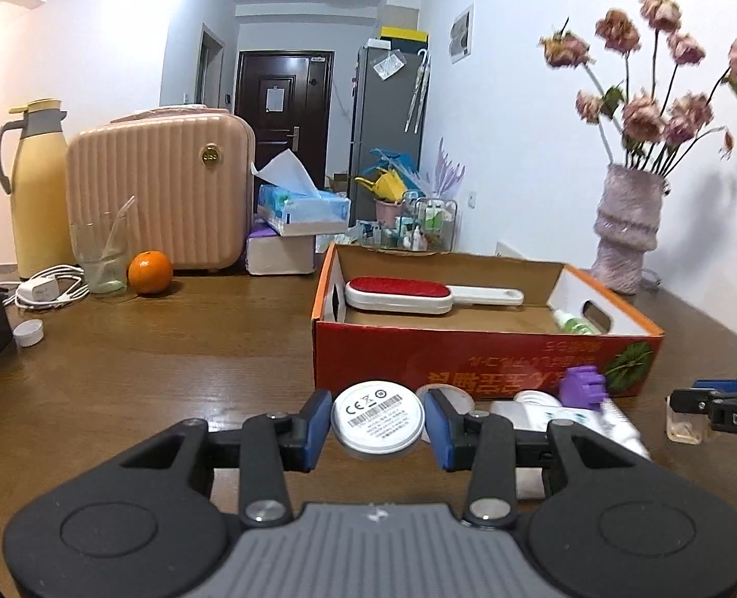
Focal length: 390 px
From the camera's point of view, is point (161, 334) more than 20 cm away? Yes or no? yes
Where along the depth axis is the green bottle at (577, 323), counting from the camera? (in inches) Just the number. 15.4
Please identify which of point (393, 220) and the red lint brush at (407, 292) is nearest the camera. red lint brush at (407, 292)
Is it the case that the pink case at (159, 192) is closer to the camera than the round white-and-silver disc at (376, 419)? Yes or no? no
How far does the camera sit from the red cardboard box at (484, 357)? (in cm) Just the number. 28.2
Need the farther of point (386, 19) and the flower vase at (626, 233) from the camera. point (386, 19)
